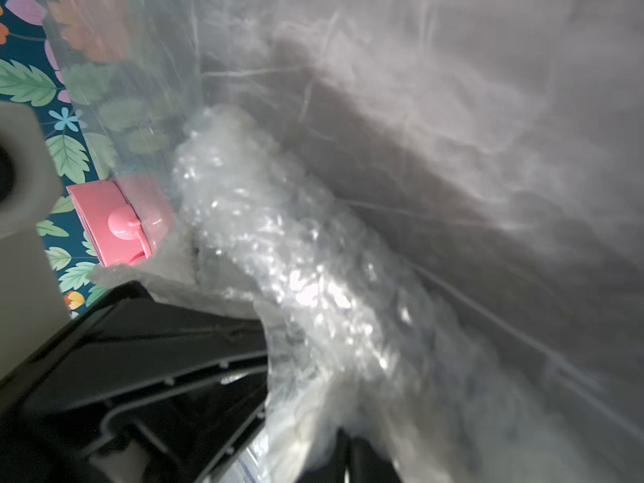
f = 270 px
What is the true 3D distance from point (475, 301) to point (536, 38), in mm? Leave out the unit. 50
Determine the distance from point (473, 88) to point (333, 24). (Unit: mm) Leave out the unit. 37
Which is nearest the camera out of point (536, 38) and point (475, 301)? point (536, 38)
Range to point (241, 89), in mm? Leave out the unit. 94
What distance is point (504, 304) from the camera at, in mm? Leave out the unit. 61
